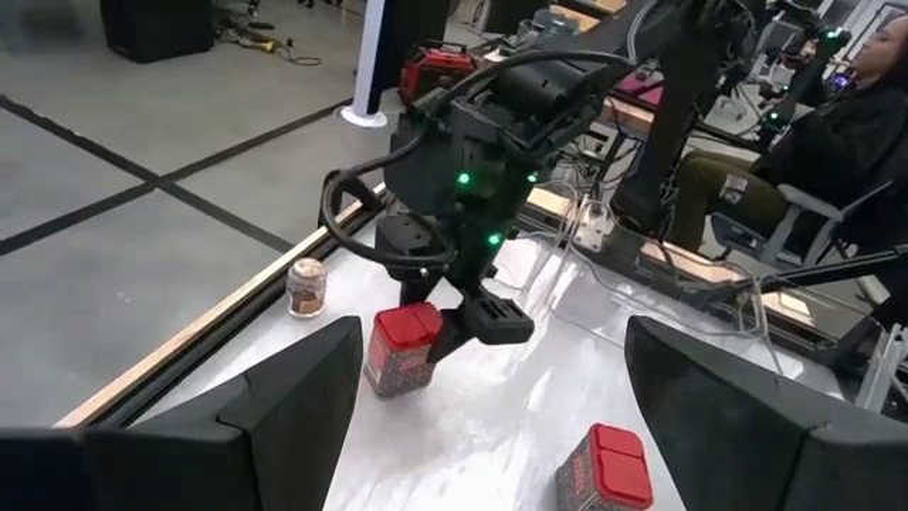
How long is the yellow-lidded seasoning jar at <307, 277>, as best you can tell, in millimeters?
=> 66 mm
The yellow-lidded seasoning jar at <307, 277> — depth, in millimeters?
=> 480 mm
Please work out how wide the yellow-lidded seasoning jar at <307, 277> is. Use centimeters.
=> 3.9 cm
